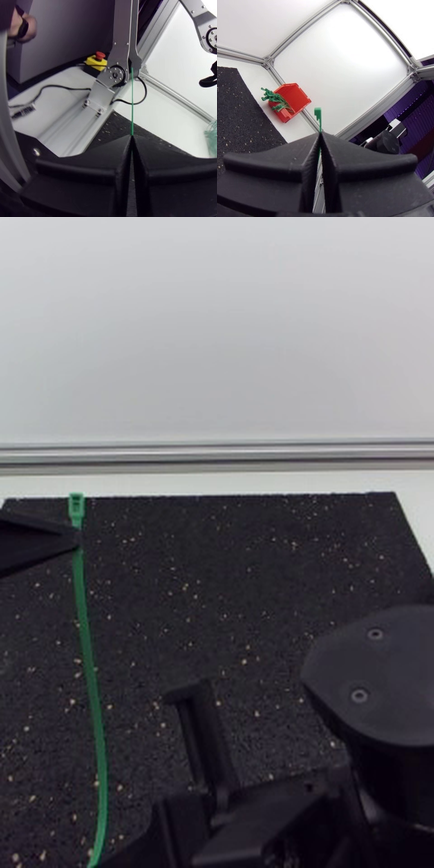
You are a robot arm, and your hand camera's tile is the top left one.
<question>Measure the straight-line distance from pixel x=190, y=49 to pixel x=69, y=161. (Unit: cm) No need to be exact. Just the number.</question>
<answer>71</answer>
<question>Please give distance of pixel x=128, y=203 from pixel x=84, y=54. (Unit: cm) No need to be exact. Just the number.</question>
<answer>220</answer>
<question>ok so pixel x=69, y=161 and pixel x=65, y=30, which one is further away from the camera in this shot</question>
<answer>pixel x=65, y=30</answer>
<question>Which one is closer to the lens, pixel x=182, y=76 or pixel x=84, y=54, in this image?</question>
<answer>pixel x=182, y=76</answer>
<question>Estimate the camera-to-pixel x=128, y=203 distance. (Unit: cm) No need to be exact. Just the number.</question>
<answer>21</answer>
